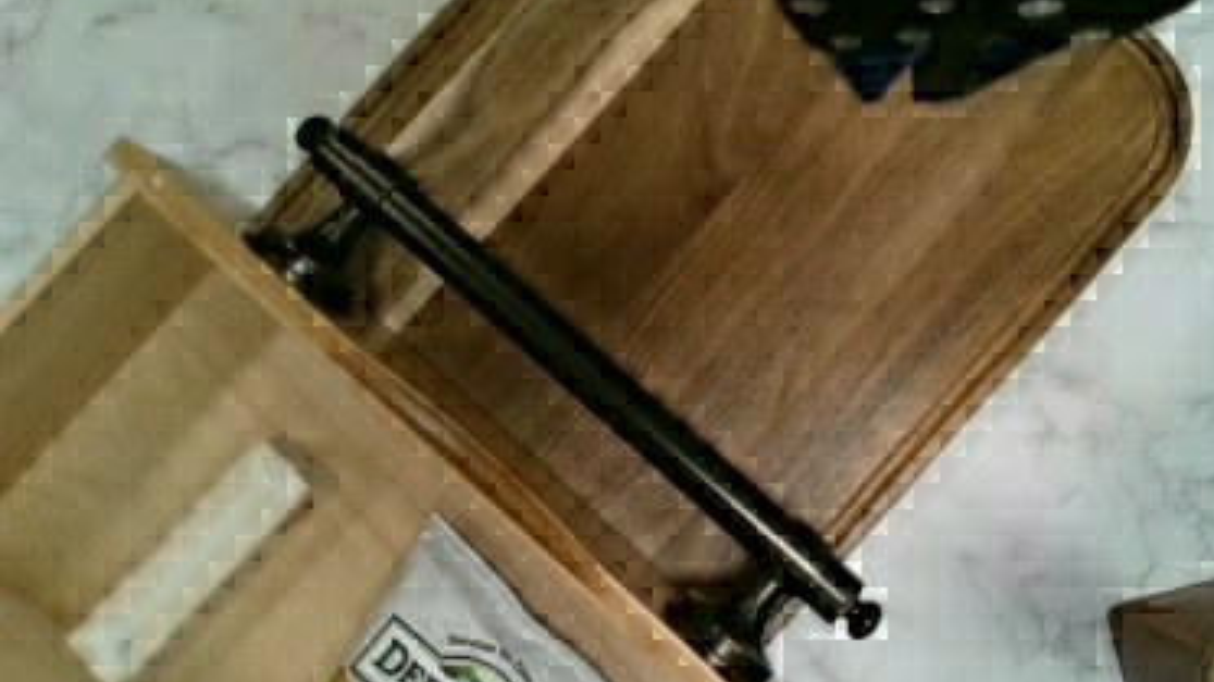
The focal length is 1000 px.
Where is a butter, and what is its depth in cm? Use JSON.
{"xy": [190, 559], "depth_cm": 42.2}
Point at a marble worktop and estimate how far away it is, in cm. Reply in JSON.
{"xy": [1205, 337], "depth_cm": 46.5}
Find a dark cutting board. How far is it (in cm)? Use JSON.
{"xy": [817, 239], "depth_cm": 46.4}
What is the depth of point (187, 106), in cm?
50.6
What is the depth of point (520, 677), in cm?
41.3
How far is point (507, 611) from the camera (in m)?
0.424
